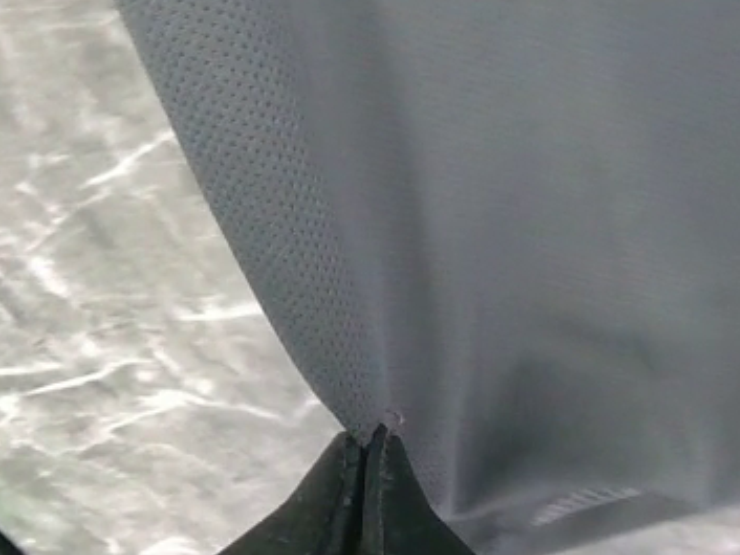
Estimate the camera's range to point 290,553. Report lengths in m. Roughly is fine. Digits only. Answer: 0.09
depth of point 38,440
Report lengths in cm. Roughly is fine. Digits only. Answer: 20
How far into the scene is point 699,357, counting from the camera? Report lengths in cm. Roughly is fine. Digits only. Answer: 19
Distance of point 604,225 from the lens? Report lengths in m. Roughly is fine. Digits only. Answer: 0.17
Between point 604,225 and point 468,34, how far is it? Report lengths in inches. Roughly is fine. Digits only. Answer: 2
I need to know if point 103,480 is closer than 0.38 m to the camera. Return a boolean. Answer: true
